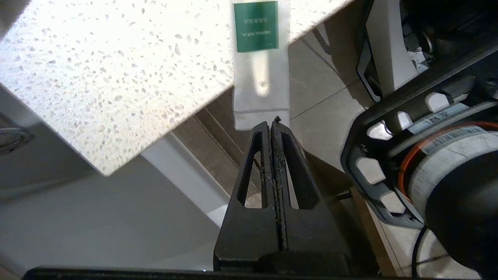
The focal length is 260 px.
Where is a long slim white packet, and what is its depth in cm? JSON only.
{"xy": [260, 16], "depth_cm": 15.7}
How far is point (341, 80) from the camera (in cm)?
101.8
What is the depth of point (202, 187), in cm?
51.6
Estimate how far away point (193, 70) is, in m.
0.19
